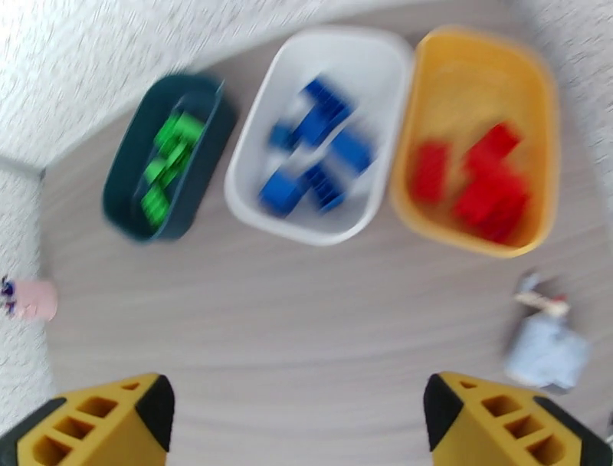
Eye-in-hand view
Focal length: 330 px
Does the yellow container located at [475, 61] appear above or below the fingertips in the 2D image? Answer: above
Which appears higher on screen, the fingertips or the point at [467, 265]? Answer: the point at [467, 265]
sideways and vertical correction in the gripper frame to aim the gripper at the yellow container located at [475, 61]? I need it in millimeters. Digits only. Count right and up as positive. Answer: 212, 136
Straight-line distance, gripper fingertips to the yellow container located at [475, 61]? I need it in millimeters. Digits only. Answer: 404
